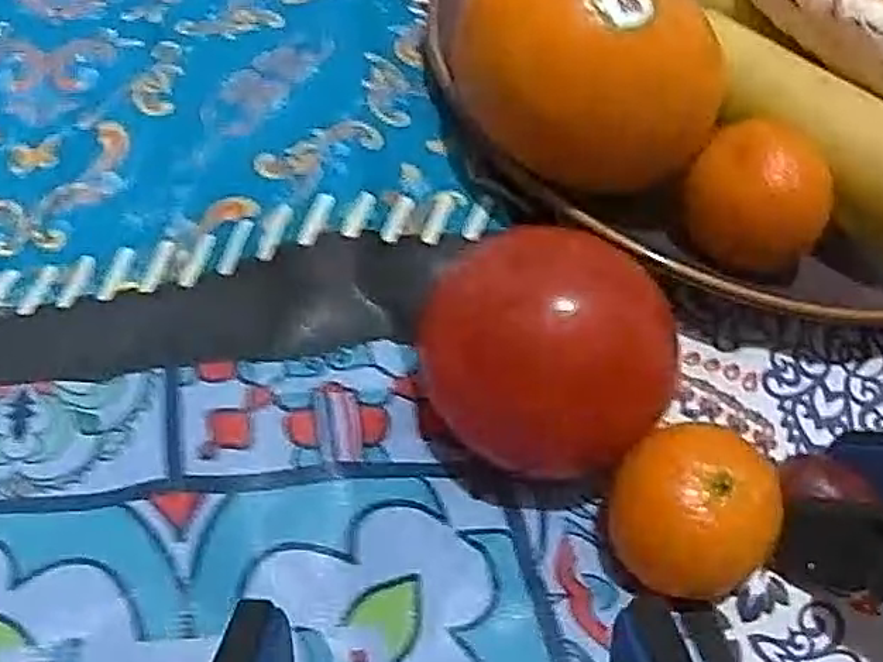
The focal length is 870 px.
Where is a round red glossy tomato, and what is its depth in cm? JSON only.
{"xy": [550, 354], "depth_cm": 15.2}
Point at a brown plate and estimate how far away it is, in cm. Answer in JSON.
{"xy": [848, 284], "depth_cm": 20.9}
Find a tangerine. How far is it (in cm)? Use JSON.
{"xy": [590, 68], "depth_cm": 16.9}
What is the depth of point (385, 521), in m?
0.167
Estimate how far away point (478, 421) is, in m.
0.160
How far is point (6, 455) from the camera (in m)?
0.160
